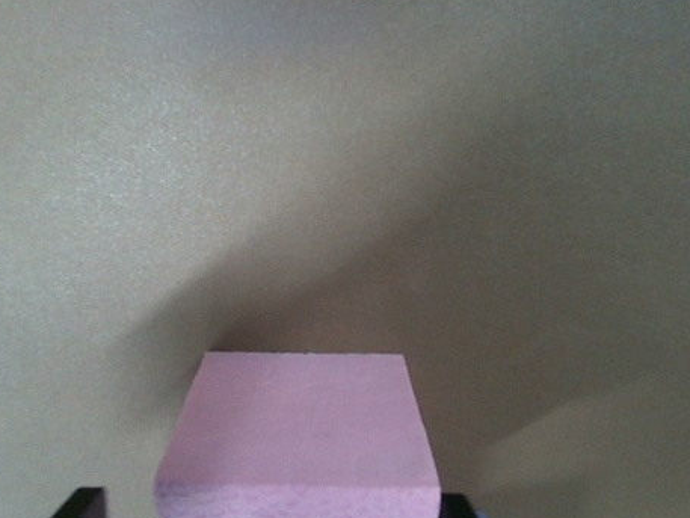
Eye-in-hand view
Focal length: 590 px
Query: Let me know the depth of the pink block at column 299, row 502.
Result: 11.6 cm.
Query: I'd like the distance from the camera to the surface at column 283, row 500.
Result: 11.6 cm.
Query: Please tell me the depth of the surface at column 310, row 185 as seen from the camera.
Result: 16.0 cm.
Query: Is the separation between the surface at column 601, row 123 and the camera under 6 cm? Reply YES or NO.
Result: NO.
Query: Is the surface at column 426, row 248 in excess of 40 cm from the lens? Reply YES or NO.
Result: NO.
